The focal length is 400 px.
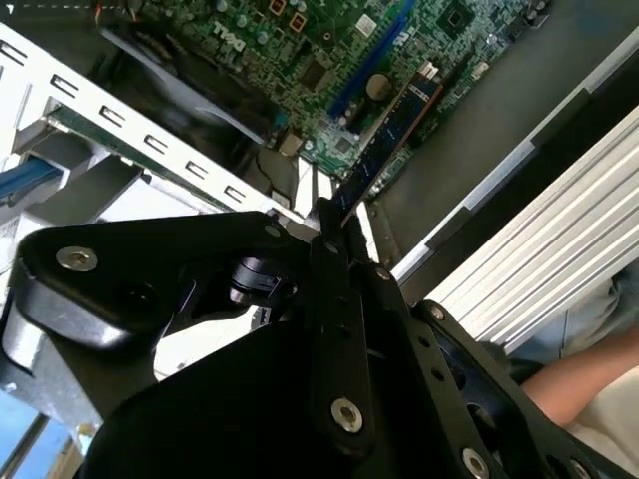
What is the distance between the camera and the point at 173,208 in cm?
38.6

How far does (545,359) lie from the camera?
2.410 ft

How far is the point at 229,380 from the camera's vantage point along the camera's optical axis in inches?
2.70

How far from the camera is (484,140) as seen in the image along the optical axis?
10.94 inches

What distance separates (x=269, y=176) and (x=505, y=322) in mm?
379

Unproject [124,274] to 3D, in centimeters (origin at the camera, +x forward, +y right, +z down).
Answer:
(7.3, -3.6, 0.7)

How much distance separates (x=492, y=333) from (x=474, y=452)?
1.545 feet

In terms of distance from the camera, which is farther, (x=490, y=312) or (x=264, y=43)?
(x=490, y=312)

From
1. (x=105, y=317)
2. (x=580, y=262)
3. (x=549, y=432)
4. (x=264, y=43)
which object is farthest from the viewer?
(x=580, y=262)

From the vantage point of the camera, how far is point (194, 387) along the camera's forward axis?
64 millimetres

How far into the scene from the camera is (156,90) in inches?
7.67

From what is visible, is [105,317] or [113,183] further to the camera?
[113,183]

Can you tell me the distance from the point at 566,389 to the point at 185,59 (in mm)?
726

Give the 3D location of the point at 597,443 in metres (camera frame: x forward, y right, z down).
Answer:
(0.605, 0.432, 0.317)

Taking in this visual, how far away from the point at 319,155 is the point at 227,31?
12.3 cm

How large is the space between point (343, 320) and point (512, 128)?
0.229 metres

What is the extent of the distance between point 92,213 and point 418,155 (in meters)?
0.270

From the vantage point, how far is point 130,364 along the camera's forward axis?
0.226 ft

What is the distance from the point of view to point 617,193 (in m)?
0.391

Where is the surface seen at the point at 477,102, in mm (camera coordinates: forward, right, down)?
(313, 127, -109)

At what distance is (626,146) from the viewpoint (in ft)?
1.197

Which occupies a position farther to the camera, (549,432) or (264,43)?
(264,43)

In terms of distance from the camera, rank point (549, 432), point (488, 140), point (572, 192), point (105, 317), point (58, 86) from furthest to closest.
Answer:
1. point (572, 192)
2. point (488, 140)
3. point (58, 86)
4. point (549, 432)
5. point (105, 317)
